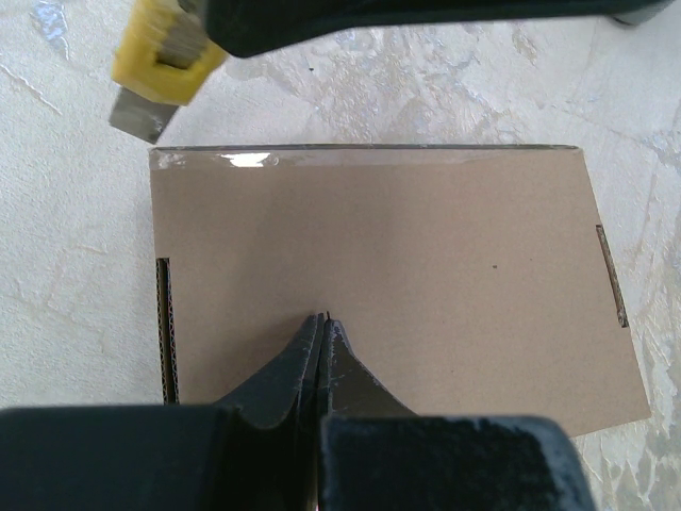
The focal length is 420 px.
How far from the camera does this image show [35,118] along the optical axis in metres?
0.172

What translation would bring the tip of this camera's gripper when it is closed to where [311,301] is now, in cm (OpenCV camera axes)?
(-0.5, -0.8, 0.7)

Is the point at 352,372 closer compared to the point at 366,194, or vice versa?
the point at 352,372

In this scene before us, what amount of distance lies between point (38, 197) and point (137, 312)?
6.1 centimetres

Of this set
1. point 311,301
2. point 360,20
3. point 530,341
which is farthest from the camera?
point 530,341

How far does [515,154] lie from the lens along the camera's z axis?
0.652 ft

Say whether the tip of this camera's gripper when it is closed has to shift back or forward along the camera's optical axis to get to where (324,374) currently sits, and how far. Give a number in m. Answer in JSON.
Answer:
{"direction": "back", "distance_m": 0.055}

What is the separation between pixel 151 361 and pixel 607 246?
0.213 meters

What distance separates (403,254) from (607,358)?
108 millimetres

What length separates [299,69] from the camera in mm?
211

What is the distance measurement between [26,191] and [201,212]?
7.8 cm

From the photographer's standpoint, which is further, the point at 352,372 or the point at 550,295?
the point at 550,295

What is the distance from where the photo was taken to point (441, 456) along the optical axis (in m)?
0.031

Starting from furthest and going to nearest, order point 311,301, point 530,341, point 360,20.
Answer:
point 530,341, point 311,301, point 360,20

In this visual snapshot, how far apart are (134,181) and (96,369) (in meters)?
0.079

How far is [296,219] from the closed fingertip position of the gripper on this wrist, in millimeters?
43

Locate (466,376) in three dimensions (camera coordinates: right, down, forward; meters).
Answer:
(0.048, 0.047, 0.167)

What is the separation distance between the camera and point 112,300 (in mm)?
166

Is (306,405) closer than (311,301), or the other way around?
(306,405)

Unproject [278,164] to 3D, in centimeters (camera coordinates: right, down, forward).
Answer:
(-2.7, -3.7, 16.4)

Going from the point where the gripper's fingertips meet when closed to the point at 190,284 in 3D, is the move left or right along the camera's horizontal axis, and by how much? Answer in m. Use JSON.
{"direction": "left", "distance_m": 0.047}

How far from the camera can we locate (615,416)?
18.2 cm

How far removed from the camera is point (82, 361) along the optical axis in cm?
15.9

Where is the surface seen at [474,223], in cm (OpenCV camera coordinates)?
(5.6, -1.6, 18.2)

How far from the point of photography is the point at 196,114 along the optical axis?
0.627 ft

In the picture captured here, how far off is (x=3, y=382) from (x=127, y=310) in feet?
0.155

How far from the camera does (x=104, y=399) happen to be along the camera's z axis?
0.518 feet
